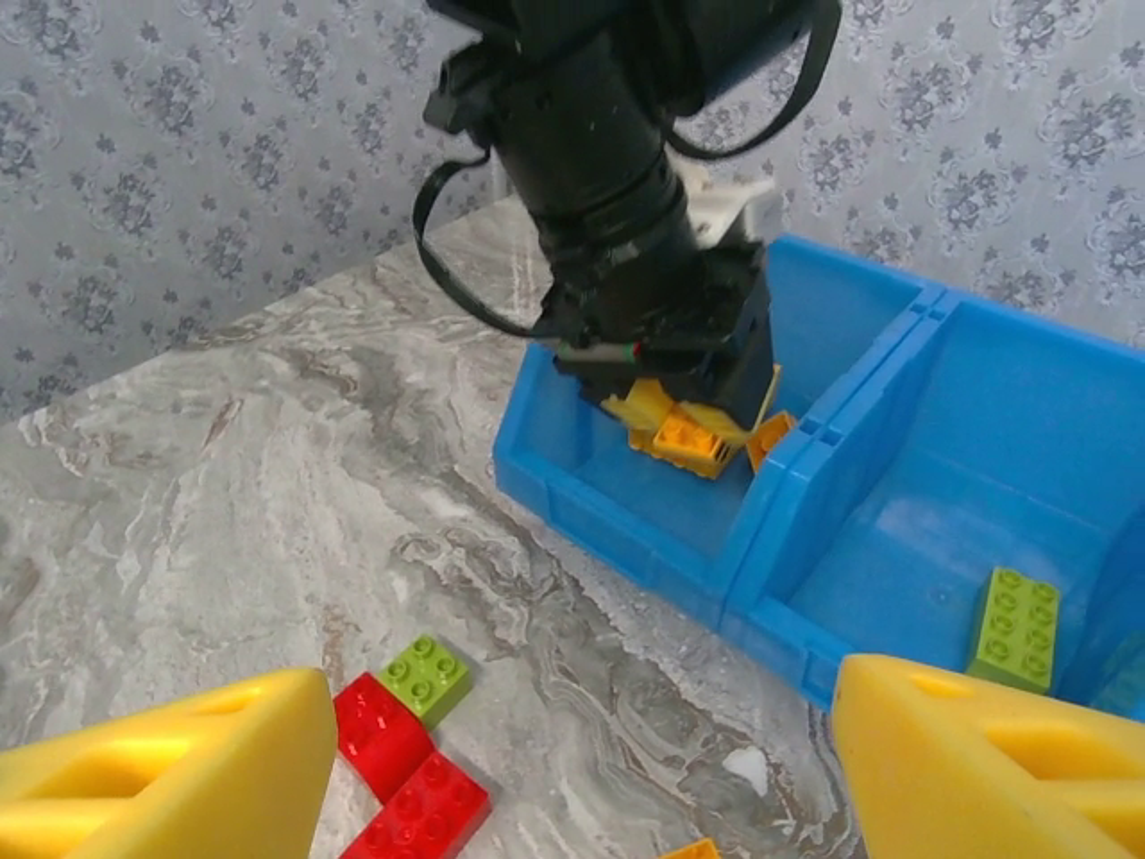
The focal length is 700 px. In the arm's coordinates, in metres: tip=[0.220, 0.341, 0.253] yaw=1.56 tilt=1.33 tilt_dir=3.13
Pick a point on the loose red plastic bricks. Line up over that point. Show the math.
Loose red plastic bricks: at (426, 807)
Going straight down, the gripper lands: below the image
Gap right in the image ≈ -0.067 m
Gap up in the image ≈ 0.075 m
Image right, in the arm's axes = (cos(yaw), sin(yaw)) = (cos(1.56), sin(1.56)) = (0.011, 1.000)
Image up, in the arm's axes = (-sin(yaw), cos(yaw)) = (-1.000, 0.011)
Move = gap right × image right + gap up × image up = -0.067 × (0.011, 1.000) + 0.075 × (-1.000, 0.011) = (-0.076, -0.066) m
Goal = tip + move = (0.220, 0.341) + (-0.076, -0.066) = (0.144, 0.275) m
Distance to move = √((-0.076)² + (-0.066)²) = 0.101 m
Lined up before moving (within 0.02 m)? 0.101 ≥ 0.02, so no
